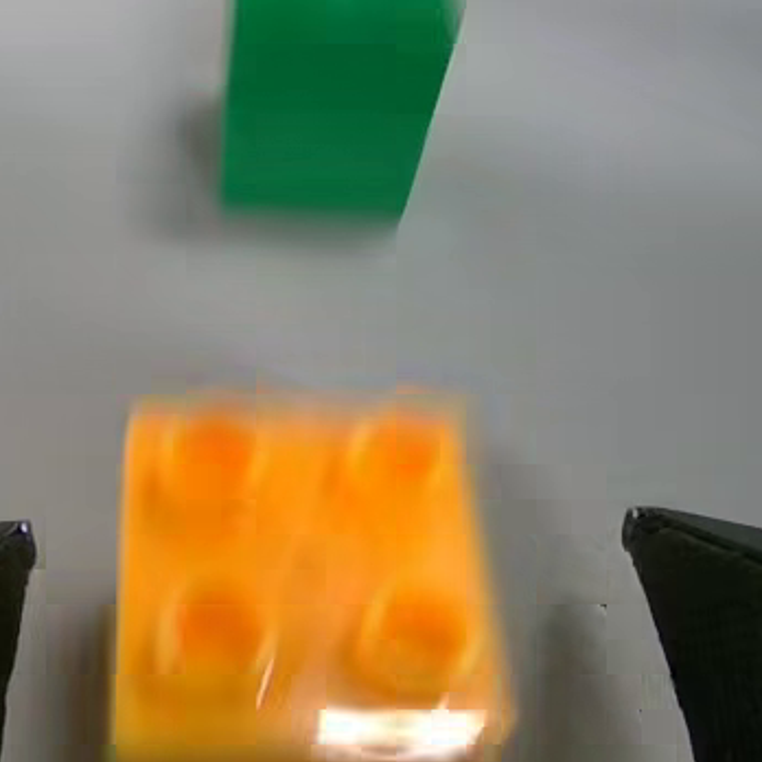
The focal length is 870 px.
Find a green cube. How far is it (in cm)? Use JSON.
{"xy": [340, 55], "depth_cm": 12.0}
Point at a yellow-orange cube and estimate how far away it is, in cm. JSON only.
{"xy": [312, 675], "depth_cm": 7.7}
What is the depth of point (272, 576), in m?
0.081
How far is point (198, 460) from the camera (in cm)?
8.5
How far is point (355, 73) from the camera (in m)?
0.122
